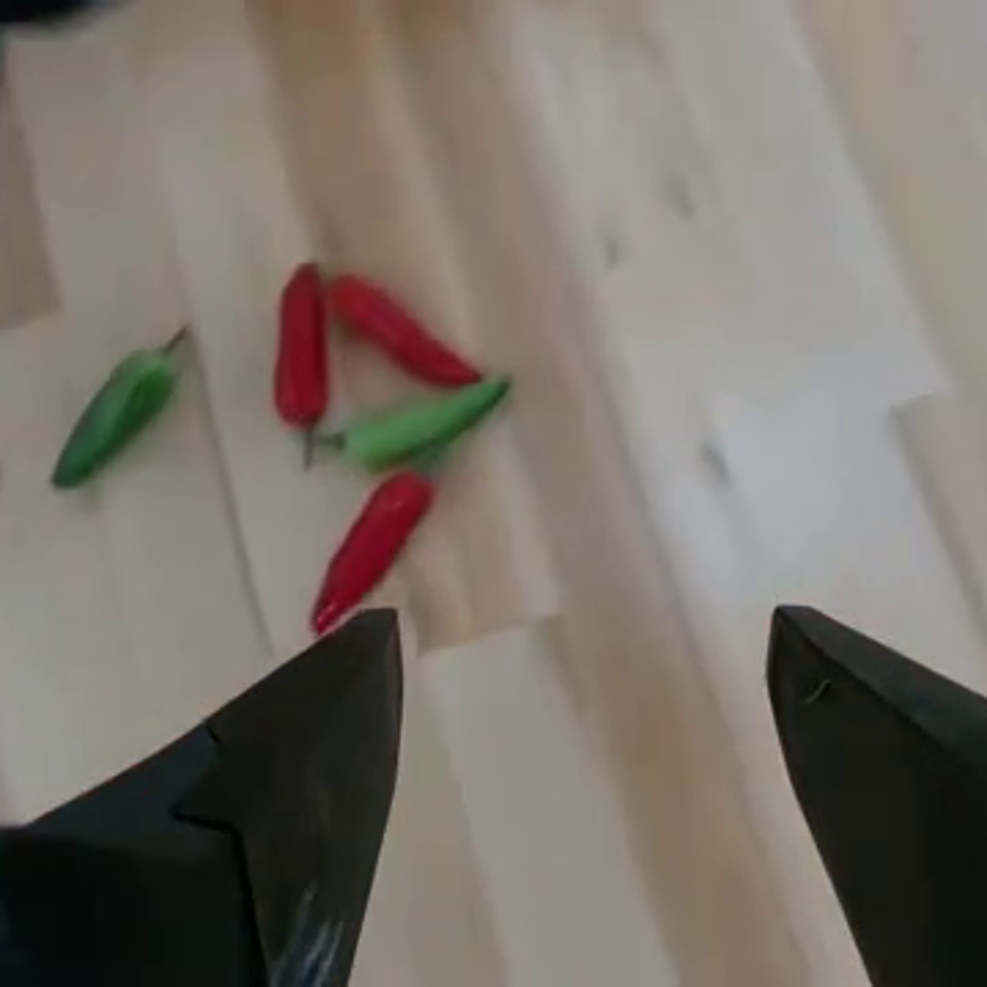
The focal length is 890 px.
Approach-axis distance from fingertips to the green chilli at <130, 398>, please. Approximately 7.0 inches.
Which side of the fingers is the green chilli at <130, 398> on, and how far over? Close to 5.2 inches left.
